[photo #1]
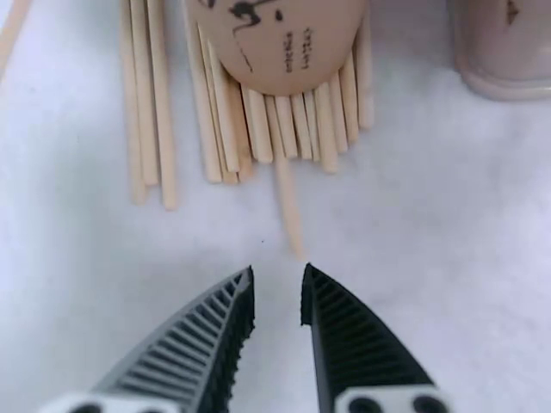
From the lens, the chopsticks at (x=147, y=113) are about 19.7 cm away.
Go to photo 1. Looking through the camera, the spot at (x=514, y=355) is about 17.7 cm away.
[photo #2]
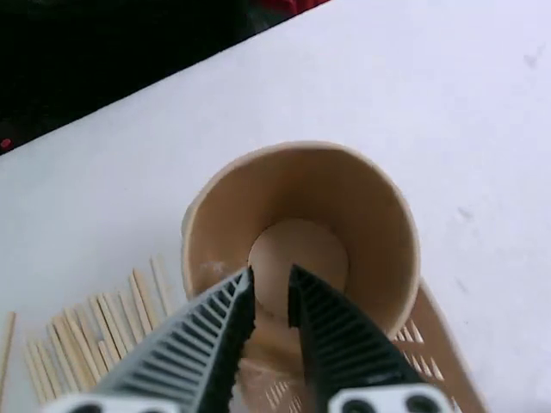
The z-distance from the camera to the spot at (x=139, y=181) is 32.7 cm.
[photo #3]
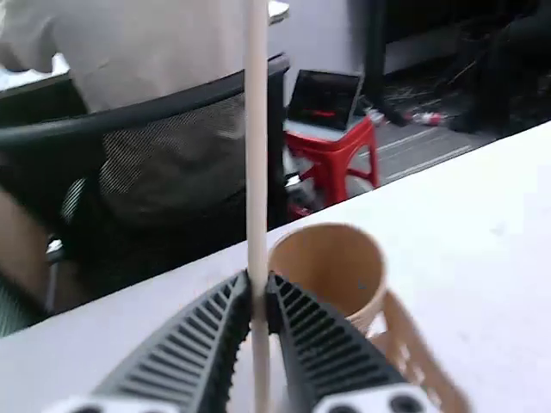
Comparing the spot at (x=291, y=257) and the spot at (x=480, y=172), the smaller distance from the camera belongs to the spot at (x=291, y=257).
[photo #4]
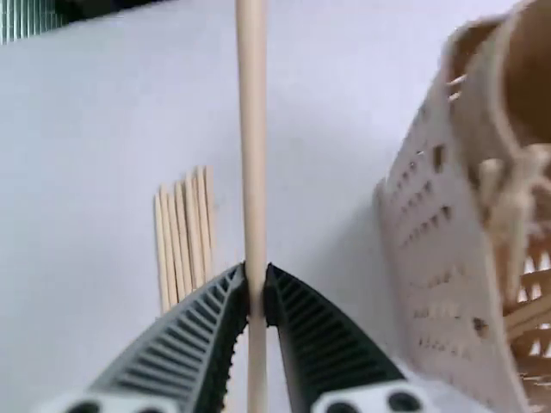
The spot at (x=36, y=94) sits 35.7 cm from the camera.
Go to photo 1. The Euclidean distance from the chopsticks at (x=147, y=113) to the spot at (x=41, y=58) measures 6.7 cm.
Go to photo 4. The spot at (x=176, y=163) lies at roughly 32.0 cm from the camera.
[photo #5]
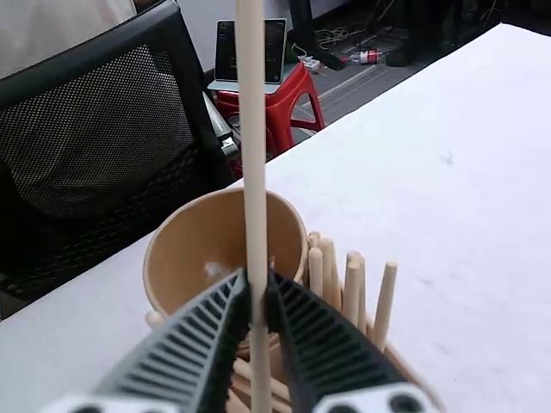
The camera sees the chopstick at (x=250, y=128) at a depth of 11.3 cm.
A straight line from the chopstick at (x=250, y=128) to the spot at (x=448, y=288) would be 25.2 cm long.
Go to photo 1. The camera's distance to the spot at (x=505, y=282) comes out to 17.8 cm.
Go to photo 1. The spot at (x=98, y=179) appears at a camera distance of 20.2 cm.
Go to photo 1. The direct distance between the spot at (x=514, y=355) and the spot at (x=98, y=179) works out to 21.6 cm.
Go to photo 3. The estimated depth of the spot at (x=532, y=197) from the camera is 48.5 cm.
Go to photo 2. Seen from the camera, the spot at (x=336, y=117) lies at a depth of 32.2 cm.
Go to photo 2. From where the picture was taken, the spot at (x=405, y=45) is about 33.8 cm away.
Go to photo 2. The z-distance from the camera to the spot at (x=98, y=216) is 32.3 cm.
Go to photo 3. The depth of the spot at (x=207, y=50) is 57.2 cm.
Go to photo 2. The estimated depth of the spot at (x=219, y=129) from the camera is 33.2 cm.
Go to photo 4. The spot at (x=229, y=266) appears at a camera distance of 29.9 cm.
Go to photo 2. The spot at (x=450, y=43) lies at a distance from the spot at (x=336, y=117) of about 12.0 cm.
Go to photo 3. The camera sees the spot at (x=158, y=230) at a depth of 71.9 cm.
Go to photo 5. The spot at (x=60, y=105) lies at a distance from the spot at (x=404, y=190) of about 41.4 cm.
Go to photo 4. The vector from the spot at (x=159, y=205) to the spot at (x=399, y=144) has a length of 19.5 cm.
